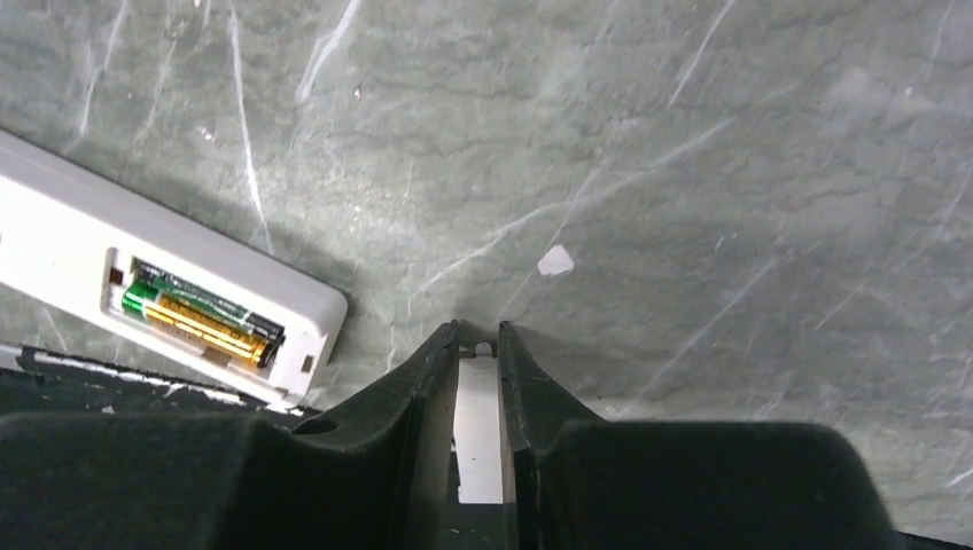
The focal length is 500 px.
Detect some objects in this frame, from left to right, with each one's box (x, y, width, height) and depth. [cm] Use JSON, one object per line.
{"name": "white remote control", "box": [0, 133, 348, 273], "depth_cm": 13.1}
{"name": "battery", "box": [122, 281, 153, 88], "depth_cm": 14.0}

